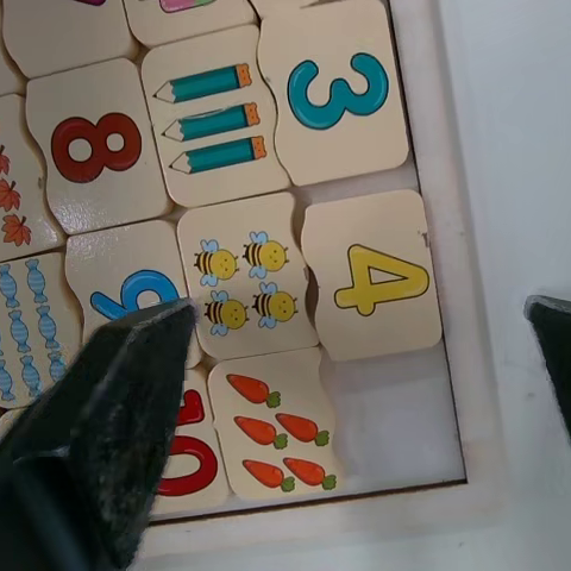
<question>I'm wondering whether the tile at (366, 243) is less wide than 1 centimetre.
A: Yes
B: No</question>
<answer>B</answer>
